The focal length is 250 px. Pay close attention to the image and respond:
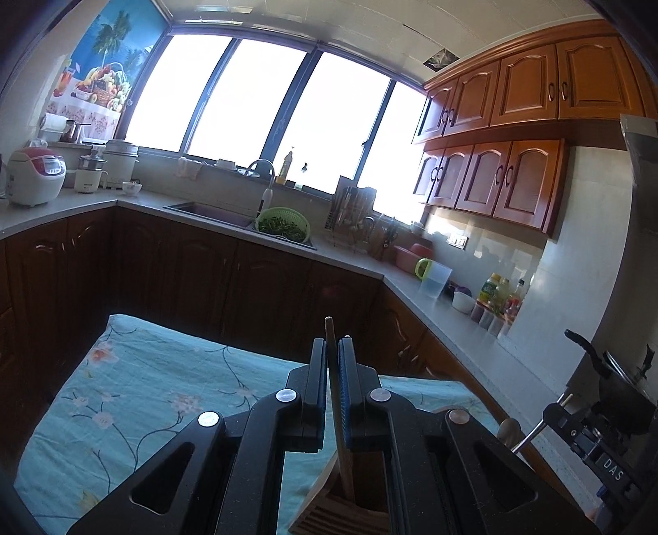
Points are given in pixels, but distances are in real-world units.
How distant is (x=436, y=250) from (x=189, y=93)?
7.149ft

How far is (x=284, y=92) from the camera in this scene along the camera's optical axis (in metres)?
1.45

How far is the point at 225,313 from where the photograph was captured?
1159mm

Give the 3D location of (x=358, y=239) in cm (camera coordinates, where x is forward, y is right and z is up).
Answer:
(179.4, 19.2, 29.7)

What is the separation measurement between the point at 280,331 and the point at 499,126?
1.50 meters

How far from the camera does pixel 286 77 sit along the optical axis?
1400mm

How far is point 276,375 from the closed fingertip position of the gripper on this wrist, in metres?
0.26

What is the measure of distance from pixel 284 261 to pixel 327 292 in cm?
25.0

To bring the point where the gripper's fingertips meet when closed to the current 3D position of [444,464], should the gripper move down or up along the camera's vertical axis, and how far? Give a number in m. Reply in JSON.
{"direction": "down", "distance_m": 0.021}

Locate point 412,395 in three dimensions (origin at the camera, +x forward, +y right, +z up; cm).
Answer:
(41.2, 14.6, -20.5)

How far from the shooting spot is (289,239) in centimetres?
135.6

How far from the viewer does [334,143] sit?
66.48 inches

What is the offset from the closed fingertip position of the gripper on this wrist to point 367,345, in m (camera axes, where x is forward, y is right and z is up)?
(1.014, 0.166, -0.257)

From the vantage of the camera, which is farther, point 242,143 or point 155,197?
point 242,143

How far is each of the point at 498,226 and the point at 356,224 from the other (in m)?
0.95

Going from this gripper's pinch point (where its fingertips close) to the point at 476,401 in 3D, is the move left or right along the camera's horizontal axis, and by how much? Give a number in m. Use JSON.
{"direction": "right", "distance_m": 0.318}

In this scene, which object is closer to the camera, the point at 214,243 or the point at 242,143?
the point at 214,243

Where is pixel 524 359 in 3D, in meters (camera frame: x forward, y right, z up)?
(0.671, 0.670, -0.269)

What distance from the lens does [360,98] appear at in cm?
158.9

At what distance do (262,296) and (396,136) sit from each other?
1.61 meters

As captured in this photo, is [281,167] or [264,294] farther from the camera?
[281,167]

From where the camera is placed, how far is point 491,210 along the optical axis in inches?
39.94

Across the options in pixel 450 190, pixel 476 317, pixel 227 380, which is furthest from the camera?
pixel 450 190

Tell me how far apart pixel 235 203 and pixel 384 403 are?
1.72 metres

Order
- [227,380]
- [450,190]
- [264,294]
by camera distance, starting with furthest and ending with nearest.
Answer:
[450,190] > [264,294] > [227,380]

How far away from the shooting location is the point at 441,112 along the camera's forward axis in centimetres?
139.0

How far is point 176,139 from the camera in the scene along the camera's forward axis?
1396 millimetres
